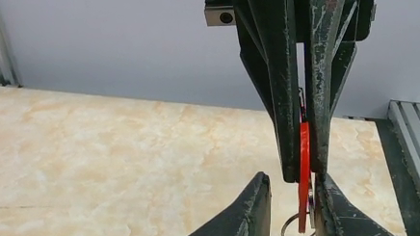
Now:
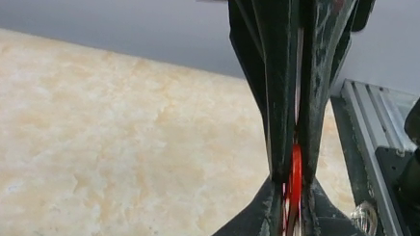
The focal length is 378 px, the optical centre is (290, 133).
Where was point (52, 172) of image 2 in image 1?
[108, 224]
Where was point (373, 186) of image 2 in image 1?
out of view
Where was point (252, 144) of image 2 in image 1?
hidden
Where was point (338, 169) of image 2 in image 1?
[387, 197]
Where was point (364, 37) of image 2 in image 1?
[404, 55]
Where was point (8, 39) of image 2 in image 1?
[73, 101]
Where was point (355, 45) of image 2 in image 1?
[396, 65]
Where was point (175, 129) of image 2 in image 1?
[220, 171]
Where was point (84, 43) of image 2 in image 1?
[138, 96]
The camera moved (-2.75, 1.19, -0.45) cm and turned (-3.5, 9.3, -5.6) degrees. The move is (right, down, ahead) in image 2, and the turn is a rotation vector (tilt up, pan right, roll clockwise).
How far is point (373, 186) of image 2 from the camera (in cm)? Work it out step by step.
Same point in image 1: out of view, so can't triangulate
Depth ≈ 50.9 cm
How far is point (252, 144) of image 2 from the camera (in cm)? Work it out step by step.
Same point in image 1: hidden, so can't triangulate
Depth ≈ 50.0 cm
